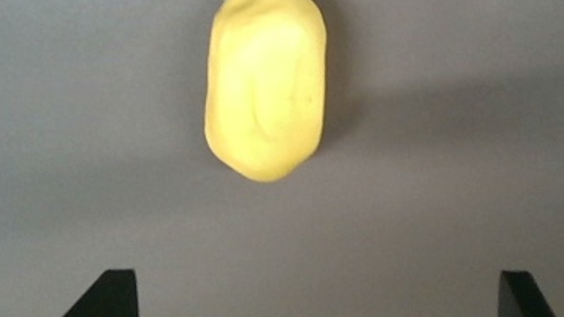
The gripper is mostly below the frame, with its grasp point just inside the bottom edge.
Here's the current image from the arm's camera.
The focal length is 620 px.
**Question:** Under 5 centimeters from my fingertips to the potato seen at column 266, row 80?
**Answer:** No

